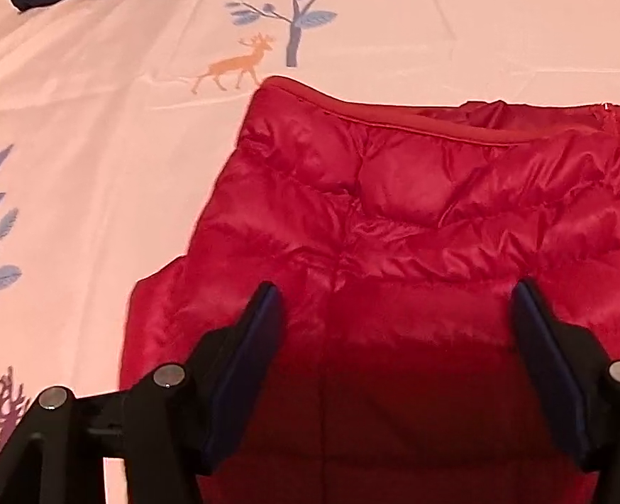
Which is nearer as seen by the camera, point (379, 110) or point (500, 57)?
point (379, 110)

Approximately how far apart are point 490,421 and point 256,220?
0.329ft

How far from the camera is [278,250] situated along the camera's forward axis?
0.151 meters

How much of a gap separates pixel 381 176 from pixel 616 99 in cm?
24.5

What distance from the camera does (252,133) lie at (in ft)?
0.556

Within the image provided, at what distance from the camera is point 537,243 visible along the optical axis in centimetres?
12.6

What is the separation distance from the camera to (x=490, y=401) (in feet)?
0.344

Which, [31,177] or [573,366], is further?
[31,177]

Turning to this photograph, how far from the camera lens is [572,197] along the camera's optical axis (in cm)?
13.2

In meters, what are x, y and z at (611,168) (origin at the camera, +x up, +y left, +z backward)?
(0.028, -0.111, -0.133)

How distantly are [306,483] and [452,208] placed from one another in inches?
4.17

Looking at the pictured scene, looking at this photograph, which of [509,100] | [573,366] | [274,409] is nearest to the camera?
[573,366]

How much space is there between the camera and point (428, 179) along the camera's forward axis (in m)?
0.160

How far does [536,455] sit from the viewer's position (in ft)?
0.309

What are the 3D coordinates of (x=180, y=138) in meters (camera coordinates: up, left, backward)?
(0.074, 0.091, -0.284)

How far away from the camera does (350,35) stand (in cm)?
33.1

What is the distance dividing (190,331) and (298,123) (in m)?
0.092

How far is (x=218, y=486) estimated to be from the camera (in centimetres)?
10.7

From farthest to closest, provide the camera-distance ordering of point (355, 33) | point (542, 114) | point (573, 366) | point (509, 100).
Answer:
1. point (355, 33)
2. point (509, 100)
3. point (542, 114)
4. point (573, 366)

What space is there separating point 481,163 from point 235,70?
23.2cm

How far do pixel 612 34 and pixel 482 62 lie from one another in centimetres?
16.6

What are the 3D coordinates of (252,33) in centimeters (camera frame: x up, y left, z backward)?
(18.5, 5.6, -34.6)
